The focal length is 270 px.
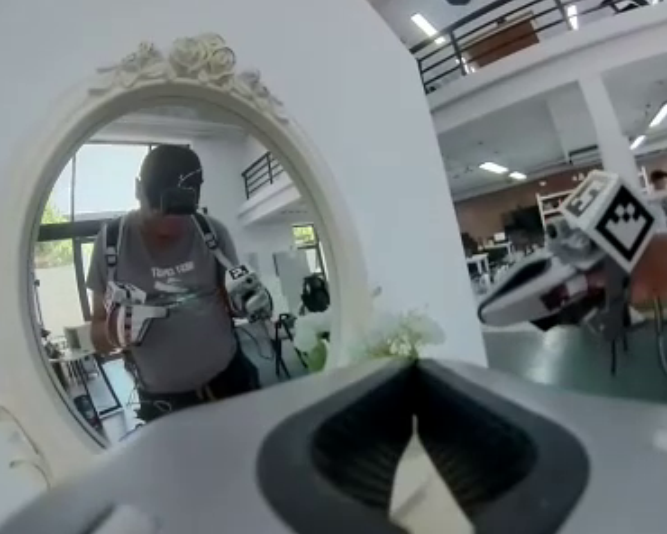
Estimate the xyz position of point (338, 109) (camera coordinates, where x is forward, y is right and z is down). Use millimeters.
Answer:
(564, -3, -356)

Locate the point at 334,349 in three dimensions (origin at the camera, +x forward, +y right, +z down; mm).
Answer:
(529, -1, 157)

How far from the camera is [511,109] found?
2.119 m

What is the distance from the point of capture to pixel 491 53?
2097 millimetres

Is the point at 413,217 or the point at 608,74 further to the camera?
the point at 608,74

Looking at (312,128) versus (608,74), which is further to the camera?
(608,74)

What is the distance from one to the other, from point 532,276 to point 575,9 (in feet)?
11.945

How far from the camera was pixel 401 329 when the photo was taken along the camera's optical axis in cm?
43.7

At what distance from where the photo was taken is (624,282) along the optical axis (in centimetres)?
15.9

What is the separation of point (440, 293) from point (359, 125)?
1.779 ft

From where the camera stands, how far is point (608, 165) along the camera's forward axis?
1.449 meters

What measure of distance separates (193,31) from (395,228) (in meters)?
0.580

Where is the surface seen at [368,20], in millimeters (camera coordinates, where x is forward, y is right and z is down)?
(746, 76, -876)

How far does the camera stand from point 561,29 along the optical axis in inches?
58.80

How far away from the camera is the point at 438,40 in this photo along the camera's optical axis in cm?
258.6

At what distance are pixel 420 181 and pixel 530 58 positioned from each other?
2.401 metres

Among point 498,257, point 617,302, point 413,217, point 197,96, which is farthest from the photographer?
point 498,257

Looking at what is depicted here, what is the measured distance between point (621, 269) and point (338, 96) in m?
0.630

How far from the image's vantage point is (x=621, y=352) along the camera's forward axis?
1385mm

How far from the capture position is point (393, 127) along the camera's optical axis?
744mm

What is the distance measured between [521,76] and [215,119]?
2.868 meters

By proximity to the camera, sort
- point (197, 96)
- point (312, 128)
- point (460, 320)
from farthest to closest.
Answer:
1. point (460, 320)
2. point (312, 128)
3. point (197, 96)

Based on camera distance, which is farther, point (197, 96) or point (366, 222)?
point (366, 222)
